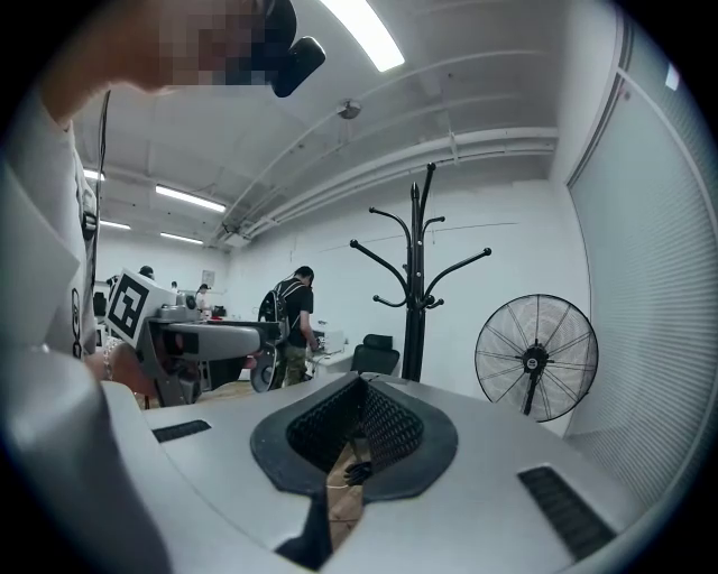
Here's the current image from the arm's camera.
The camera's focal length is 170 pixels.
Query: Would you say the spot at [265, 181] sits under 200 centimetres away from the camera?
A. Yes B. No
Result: B.
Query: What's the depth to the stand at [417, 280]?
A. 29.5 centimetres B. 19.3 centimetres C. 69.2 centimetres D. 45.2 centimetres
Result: D.
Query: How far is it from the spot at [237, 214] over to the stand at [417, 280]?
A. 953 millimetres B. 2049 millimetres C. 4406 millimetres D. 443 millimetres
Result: C.
